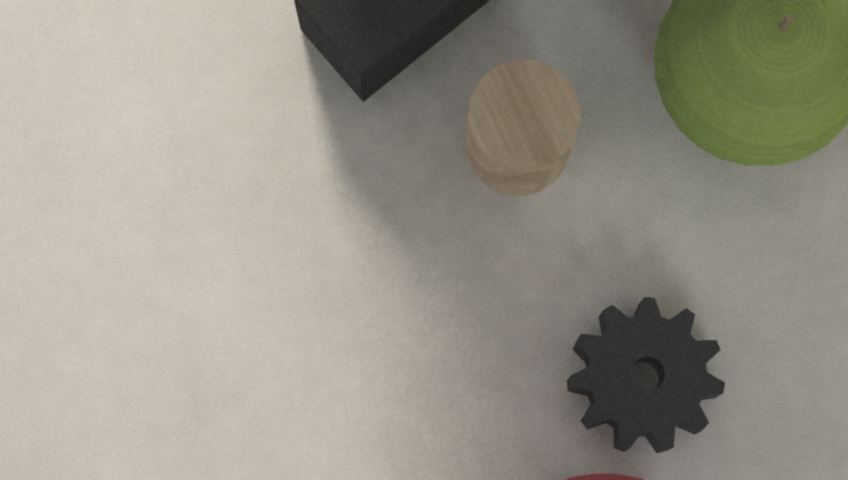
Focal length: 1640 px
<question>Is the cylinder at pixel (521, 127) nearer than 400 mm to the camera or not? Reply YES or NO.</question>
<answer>NO</answer>
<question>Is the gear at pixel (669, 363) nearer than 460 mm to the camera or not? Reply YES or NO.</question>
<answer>NO</answer>
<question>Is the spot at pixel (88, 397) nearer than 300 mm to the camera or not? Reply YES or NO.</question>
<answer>NO</answer>
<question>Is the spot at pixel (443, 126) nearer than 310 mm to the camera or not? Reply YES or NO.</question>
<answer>NO</answer>
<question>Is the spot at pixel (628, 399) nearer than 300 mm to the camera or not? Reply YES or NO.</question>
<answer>NO</answer>
